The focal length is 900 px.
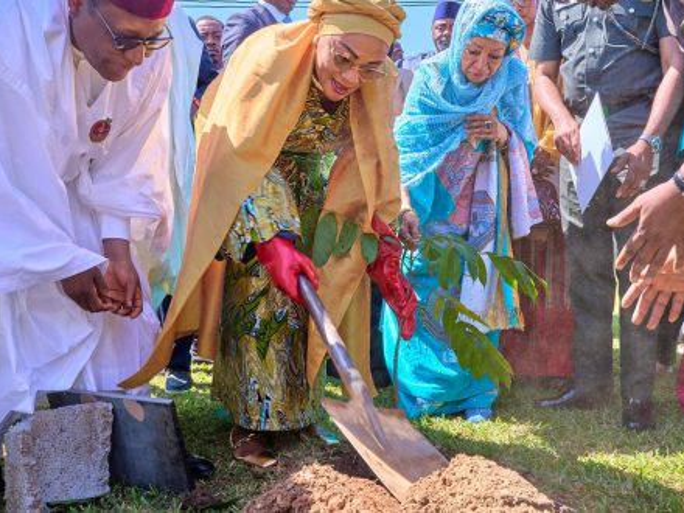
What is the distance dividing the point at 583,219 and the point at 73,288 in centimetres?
249

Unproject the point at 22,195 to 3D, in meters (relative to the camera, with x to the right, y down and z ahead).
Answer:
(-1.03, -0.20, 2.89)

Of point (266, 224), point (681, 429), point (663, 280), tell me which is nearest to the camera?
point (663, 280)

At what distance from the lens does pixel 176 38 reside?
4315 millimetres

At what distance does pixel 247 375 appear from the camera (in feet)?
11.0

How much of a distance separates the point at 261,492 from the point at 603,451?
149 cm

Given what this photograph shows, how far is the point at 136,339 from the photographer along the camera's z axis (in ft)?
11.1

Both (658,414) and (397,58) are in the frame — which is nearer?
(658,414)

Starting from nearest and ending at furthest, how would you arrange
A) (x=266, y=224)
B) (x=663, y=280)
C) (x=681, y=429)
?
(x=663, y=280), (x=266, y=224), (x=681, y=429)

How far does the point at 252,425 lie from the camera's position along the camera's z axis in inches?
131

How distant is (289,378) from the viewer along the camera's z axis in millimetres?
3399

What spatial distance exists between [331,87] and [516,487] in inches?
62.9

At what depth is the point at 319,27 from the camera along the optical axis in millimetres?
3317

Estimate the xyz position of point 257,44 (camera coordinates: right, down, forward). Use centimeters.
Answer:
(-32, -80, 339)

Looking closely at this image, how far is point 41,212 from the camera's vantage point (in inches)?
115

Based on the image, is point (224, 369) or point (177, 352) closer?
point (224, 369)

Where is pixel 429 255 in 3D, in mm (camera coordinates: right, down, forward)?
(328, -3, 3364)

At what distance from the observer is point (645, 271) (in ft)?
8.19

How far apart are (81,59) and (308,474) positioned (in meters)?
1.61

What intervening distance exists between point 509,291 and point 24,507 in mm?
2631

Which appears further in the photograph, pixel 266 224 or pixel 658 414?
pixel 658 414

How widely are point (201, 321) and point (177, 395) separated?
43.8 inches

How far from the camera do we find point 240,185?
10.5 ft
